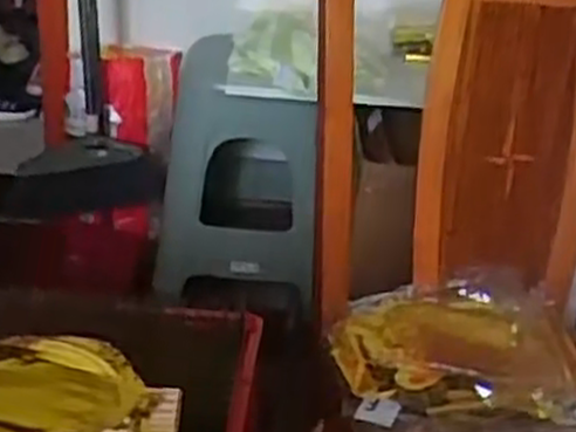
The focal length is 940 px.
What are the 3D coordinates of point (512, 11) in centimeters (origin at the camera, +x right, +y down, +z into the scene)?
(24.8, -22.7, 103.2)

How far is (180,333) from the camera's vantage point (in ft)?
3.42

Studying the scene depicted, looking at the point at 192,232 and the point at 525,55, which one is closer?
the point at 525,55

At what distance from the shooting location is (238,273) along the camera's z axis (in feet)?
7.03

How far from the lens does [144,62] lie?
7.204 ft

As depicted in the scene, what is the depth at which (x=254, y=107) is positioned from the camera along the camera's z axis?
1905 mm

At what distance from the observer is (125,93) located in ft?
7.10

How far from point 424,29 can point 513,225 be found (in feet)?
4.89

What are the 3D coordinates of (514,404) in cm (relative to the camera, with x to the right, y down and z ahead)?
(21.5, 17.9, 89.4)

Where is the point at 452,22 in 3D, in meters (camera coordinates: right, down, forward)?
(0.179, -0.210, 1.018)

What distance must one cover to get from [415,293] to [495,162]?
181 mm

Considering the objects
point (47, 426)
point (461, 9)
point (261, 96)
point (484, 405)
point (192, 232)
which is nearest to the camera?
point (47, 426)

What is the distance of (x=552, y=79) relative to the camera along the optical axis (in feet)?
3.56

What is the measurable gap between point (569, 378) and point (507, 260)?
21.1 cm

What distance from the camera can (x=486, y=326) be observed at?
1025mm

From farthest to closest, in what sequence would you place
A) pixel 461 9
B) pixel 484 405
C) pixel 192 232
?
pixel 192 232
pixel 461 9
pixel 484 405

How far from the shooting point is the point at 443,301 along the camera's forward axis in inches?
41.47

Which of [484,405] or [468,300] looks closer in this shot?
[484,405]

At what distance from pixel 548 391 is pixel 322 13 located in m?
0.49

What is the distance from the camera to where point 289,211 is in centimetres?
224.8

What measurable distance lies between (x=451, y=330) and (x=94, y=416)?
0.59m

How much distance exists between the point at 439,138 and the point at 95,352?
0.65 meters

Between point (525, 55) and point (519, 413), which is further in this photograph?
point (525, 55)
